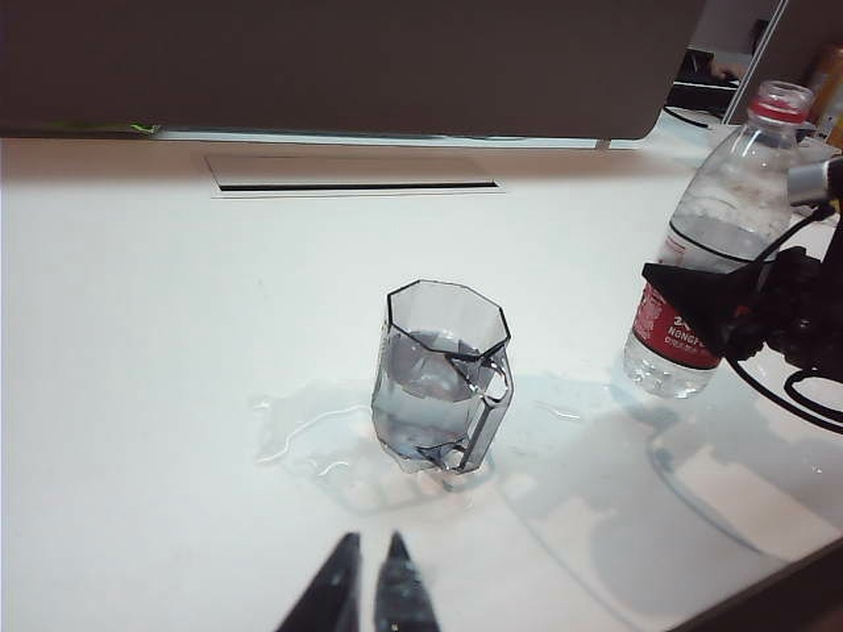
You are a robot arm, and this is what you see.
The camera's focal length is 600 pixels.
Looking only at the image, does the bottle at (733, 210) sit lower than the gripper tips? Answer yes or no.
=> No.
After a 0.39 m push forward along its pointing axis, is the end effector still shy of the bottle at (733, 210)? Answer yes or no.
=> No
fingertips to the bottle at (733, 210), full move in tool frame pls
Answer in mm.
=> It's 196 mm right, 45 mm down and 302 mm forward.
